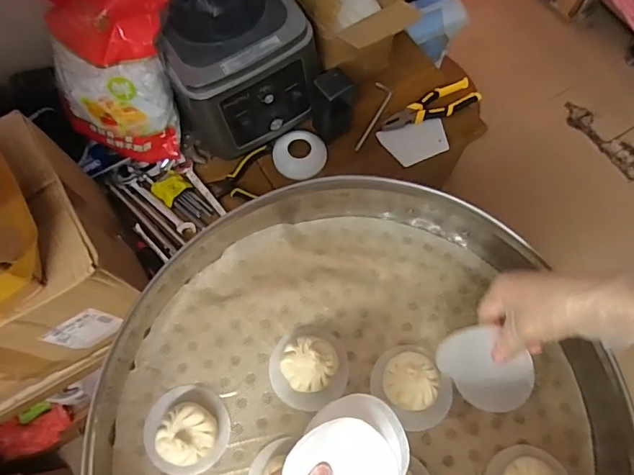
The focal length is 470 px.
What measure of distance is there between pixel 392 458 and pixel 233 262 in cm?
29.5

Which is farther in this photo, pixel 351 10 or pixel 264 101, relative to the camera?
pixel 351 10

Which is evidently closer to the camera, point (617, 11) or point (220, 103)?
point (220, 103)

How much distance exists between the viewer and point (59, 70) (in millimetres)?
713

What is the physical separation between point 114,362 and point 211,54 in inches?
17.49

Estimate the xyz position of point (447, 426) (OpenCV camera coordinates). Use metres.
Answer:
(0.141, 0.205, 0.511)

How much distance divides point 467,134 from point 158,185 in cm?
55.1

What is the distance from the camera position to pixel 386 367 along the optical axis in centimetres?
51.7

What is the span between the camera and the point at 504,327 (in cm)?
43.4

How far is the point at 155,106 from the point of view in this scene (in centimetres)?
71.1

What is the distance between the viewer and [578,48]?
174.4 centimetres

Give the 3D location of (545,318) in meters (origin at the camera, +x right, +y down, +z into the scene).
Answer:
(0.188, 0.067, 0.388)

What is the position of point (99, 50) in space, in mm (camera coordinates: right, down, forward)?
(-291, -249, 630)

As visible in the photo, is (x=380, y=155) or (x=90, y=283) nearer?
(x=90, y=283)

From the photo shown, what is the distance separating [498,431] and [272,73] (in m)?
0.552

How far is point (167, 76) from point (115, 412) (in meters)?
0.472

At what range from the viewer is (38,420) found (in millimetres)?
1079

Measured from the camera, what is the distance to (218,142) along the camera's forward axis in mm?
774

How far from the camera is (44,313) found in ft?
1.789

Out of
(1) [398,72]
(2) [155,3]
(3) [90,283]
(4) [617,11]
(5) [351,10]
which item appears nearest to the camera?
(3) [90,283]

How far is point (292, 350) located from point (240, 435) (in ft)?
0.351

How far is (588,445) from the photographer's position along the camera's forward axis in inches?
19.68

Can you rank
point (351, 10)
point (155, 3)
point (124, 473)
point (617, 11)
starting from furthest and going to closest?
point (617, 11) → point (351, 10) → point (155, 3) → point (124, 473)
